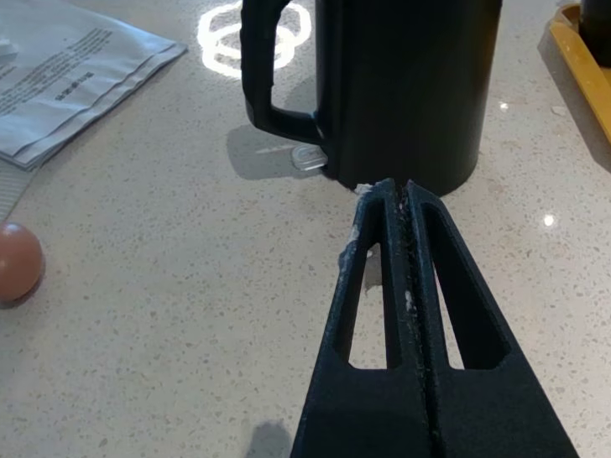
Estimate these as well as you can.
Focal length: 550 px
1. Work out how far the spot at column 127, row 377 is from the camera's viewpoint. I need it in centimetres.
Approximately 35.6 centimetres.
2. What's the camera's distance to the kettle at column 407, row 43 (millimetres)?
That's 324 millimetres.
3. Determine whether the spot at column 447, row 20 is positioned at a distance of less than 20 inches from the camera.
yep
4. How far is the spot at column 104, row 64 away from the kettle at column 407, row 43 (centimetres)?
Around 35.7 centimetres.
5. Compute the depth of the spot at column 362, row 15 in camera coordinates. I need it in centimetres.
It's roughly 32.2 centimetres from the lens.
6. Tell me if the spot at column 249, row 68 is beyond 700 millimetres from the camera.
nope
